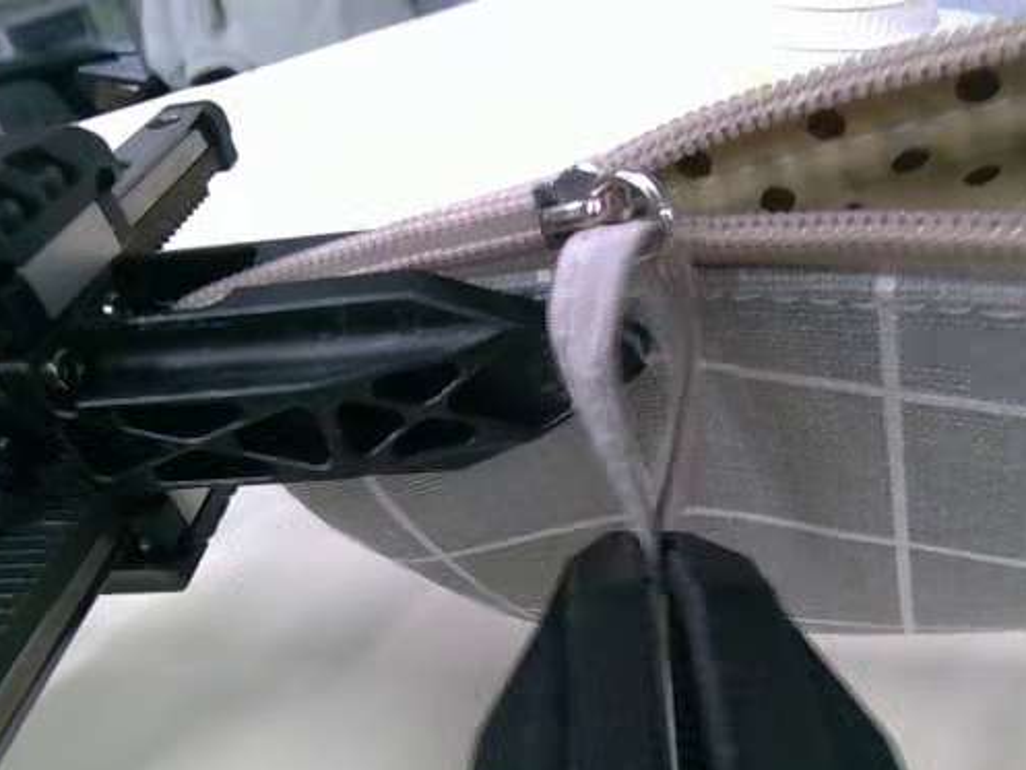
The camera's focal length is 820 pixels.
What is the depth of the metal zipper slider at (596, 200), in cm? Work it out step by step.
Physical size ≈ 1.4 cm
Opposite edges: (539, 213), (660, 186)
Apparent size = sqrt((660 - 539)^2 + (213 - 186)^2) = 124 px
Depth = focal length * physical size / apparent size = 820 * 1.4 / 124 = 9.3 cm
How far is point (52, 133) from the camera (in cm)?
11.7
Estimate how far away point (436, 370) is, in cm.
10.3
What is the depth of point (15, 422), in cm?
10.6
